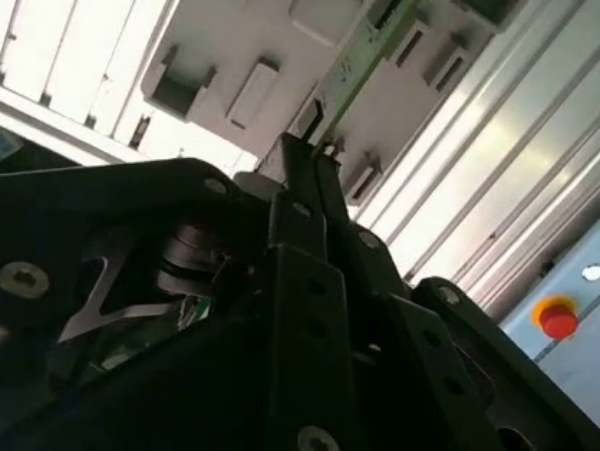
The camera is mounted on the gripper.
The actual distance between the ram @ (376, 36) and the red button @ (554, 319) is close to forty-one centimetres.
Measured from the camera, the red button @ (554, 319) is fifty centimetres away.
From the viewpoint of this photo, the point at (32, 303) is seven centimetres away.
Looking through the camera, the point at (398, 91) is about forty-four centimetres away.
